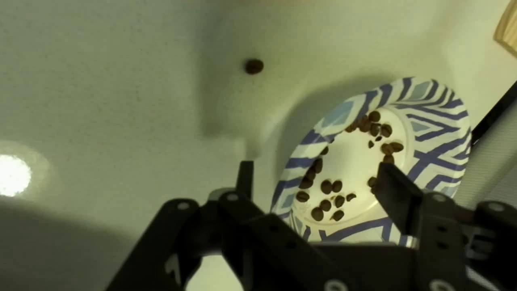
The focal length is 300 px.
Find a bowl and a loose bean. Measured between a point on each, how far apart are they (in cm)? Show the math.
Bowl: pixel (438, 135), depth ≈ 20.2 cm
Loose bean: pixel (254, 66), depth ≈ 15.3 cm
Gap across the image ≈ 12.9 cm
Depth gap = 20.2 - 15.3 = 4.9 cm
Straight-line distance = √(gap across the image² + depth gap²) = √(12.9² + 4.9²) = 13.8 cm
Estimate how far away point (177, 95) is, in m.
0.147
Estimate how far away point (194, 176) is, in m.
0.172
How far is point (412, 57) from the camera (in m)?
0.193
